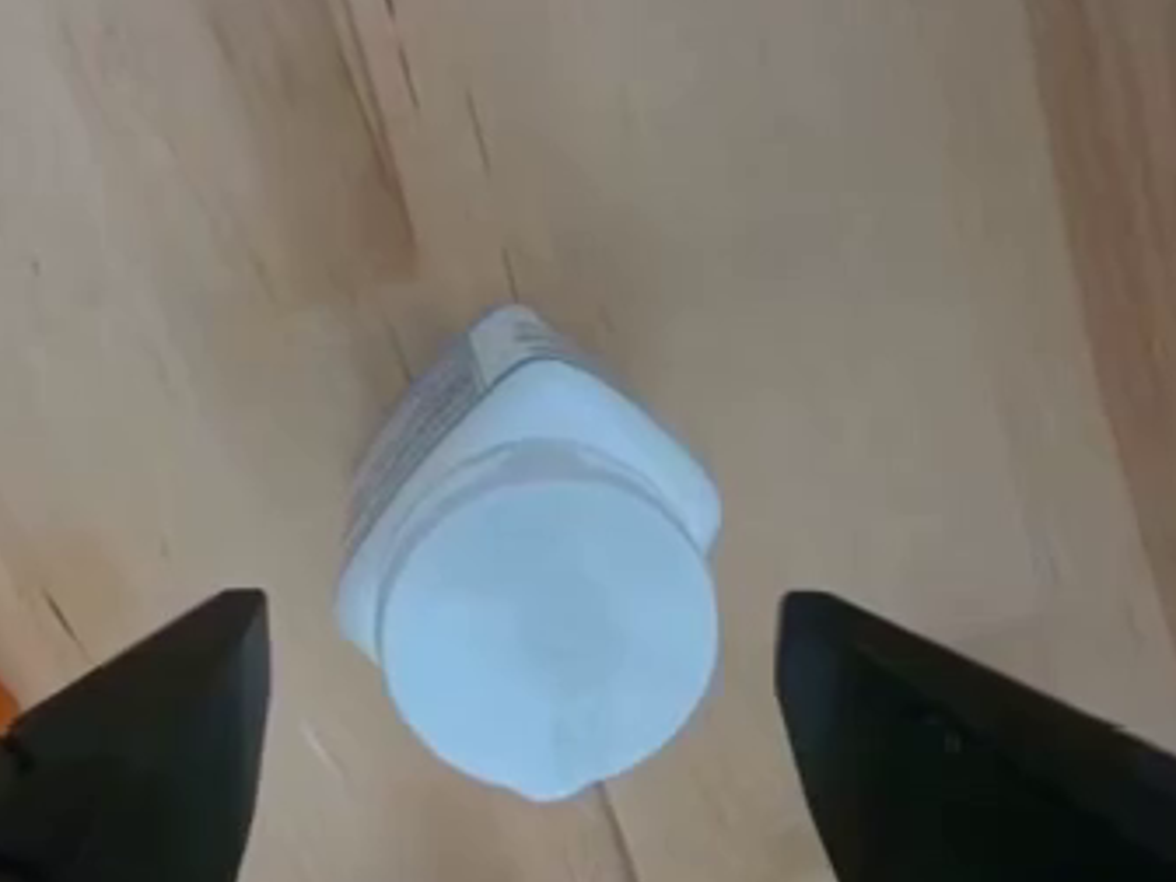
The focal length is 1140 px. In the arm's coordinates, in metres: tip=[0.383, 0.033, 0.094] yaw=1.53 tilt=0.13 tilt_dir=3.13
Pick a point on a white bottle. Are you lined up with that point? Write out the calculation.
White bottle: pixel (530, 561)
Where the gripper would land: (524, 574)
Offset right in the picture ≈ 0.001 m
Offset up in the picture ≈ 0.001 m
Picture right, in the arm's axes = (cos(yaw), sin(yaw)) = (cos(1.53), sin(1.53)) = (0.041, 0.999)
Picture up, in the arm's axes = (-sin(yaw), cos(yaw)) = (-0.999, 0.041)
Move = offset right * picture right + offset up * picture up = 0.001 * (0.041, 0.999) + 0.001 * (-0.999, 0.041) = (-0.001, 0.001) m
New position = tip + move = (0.383, 0.033) + (-0.001, 0.001) = (0.382, 0.034) m
Length of the move = sqrt((-0.001)^2 + 0.001^2) = 0.001 m
Lined up (within 0.02 m)? 0.001 < 0.02, so yes
